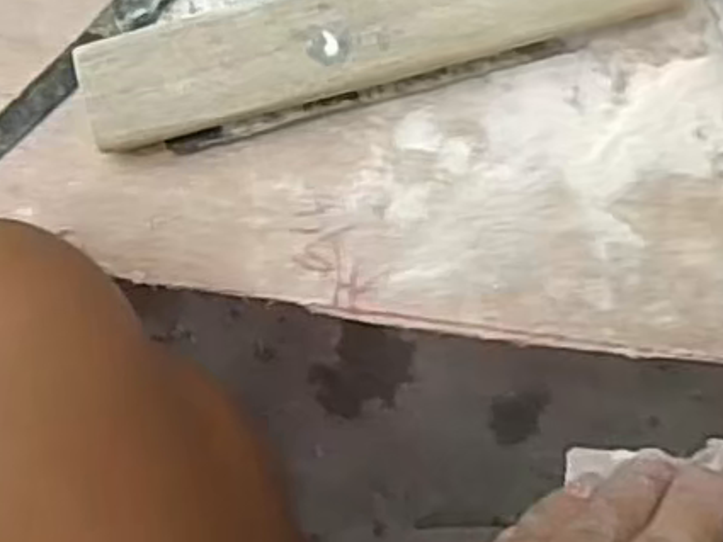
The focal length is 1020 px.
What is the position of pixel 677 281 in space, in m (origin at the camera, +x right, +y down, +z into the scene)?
(0.105, 0.002, 0.383)

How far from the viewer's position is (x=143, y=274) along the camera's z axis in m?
0.363

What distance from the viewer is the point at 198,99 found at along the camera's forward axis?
338 millimetres

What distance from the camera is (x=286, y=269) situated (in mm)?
367

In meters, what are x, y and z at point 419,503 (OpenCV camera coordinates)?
(0.030, 0.139, 0.652)

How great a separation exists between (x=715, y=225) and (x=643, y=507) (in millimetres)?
104

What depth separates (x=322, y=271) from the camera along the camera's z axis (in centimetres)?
36.9

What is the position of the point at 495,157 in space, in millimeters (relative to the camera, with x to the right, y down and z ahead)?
(44, -40, 370)

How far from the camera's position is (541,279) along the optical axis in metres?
0.377

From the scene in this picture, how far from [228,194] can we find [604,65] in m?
0.136

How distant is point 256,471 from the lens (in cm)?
34.2

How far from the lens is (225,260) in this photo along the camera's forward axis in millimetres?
363

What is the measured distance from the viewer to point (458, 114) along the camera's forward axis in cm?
36.8

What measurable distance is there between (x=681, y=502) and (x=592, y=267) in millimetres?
84

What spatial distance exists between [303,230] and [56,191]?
0.089 metres

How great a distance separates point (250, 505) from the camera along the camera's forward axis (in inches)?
13.11
